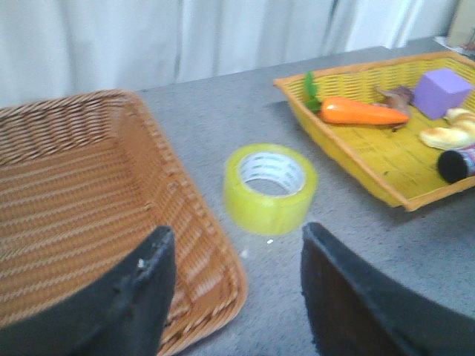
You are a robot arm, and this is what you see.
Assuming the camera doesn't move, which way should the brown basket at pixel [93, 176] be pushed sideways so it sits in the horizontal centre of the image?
right
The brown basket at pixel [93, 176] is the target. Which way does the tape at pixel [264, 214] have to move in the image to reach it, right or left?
left
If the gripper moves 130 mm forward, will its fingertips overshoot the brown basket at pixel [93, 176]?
no
